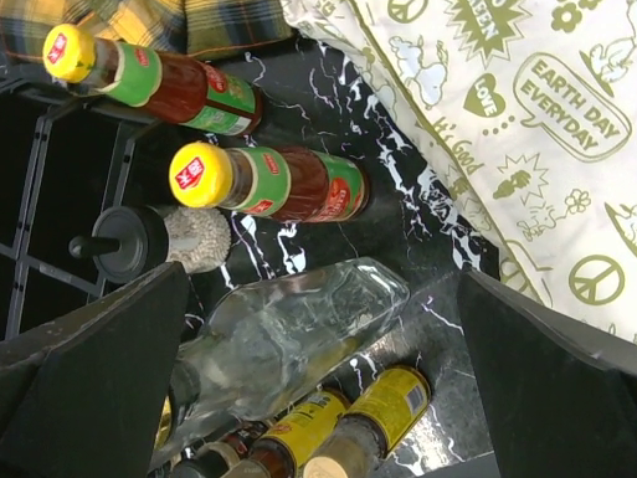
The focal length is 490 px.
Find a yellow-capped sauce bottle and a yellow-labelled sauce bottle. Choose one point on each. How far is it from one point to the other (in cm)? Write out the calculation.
Yellow-capped sauce bottle: at (178, 88), depth ≈ 35.0 cm
Yellow-labelled sauce bottle: at (376, 422), depth ≈ 29.8 cm
Difference in the image plane ≈ 25.9 cm
Depth difference = 35.0 − 29.8 = 5.2 cm
Total distance = √(difference in the image plane² + depth difference²) = √(25.9² + 5.2²) = 26.4 cm
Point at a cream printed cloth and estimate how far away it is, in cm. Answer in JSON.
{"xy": [537, 47], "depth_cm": 30.3}
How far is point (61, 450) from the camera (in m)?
0.081
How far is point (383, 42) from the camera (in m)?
0.357
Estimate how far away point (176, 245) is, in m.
0.414
